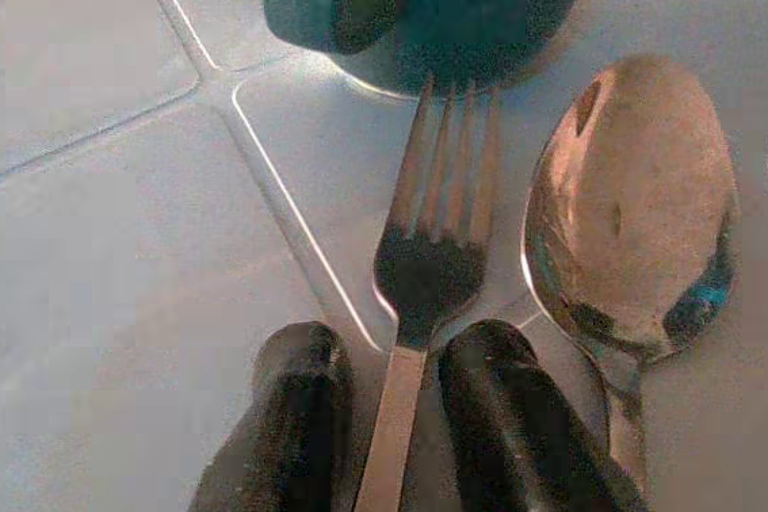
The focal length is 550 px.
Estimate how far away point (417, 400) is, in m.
0.104
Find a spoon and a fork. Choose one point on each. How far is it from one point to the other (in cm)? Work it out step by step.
Spoon: at (630, 203), depth ≈ 10.3 cm
Fork: at (427, 259), depth ≈ 11.6 cm
Gap across the image ≈ 3.8 cm
Depth gap = 11.6 - 10.3 = 1.3 cm
Distance = √(gap across the image² + depth gap²) = √(3.8² + 1.3²) = 4.0 cm
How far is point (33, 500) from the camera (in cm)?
9.3
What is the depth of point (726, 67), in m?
0.144
